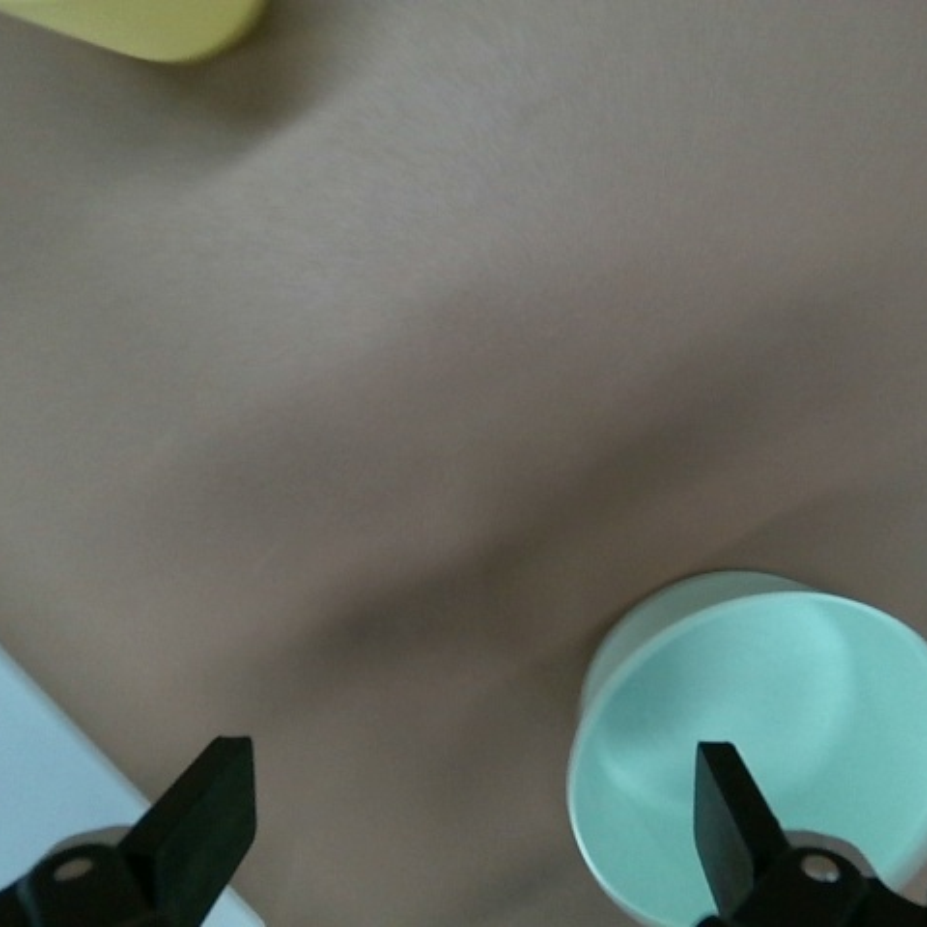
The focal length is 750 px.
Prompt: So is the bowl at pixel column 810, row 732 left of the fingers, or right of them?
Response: right

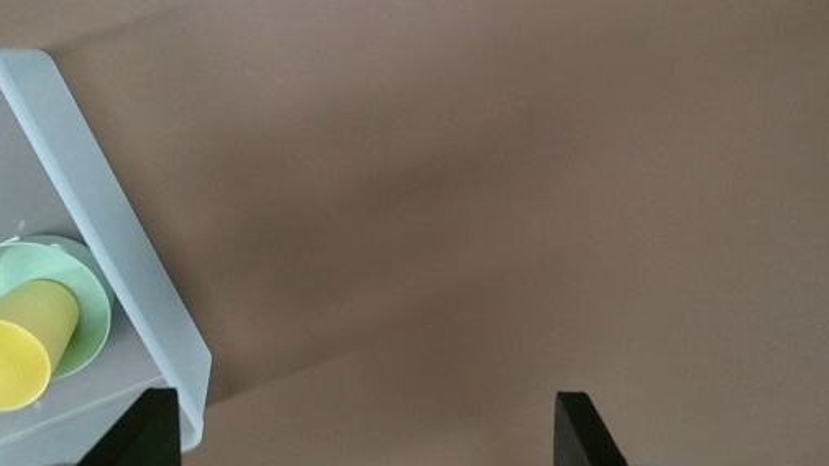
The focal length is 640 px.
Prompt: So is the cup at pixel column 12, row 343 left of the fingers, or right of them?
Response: left

